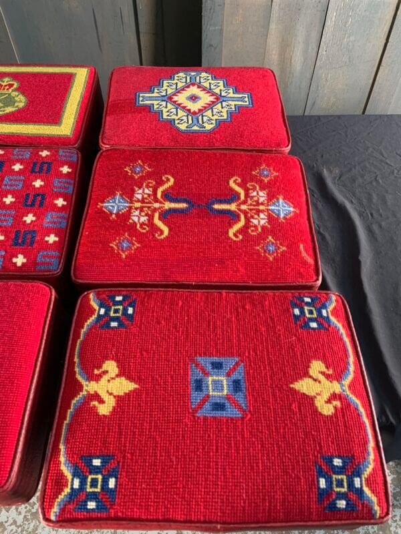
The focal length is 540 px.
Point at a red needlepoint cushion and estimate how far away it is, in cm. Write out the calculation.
Location: (197, 221)
Edges: (85, 219), (311, 223)
Span in the image = sqrt((311 - 85)^2 + (223 - 219)^2) = 226 px
Real span ≈ 35.1 cm
Depth = focal length * real span / span in the image = 540 * 35.1 / 226 = 83.9 cm
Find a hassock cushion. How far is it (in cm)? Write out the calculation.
Location: (214, 414)
Edges: (59, 414), (372, 417)
Span in the image = sqrt((372 - 59)^2 + (417 - 414)^2) = 313 px
Real span ≈ 38.4 cm
Depth = focal length * real span / span in the image = 540 * 38.4 / 313 = 66.2 cm
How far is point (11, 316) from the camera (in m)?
0.719
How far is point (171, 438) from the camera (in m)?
0.648
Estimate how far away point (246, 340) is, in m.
0.721
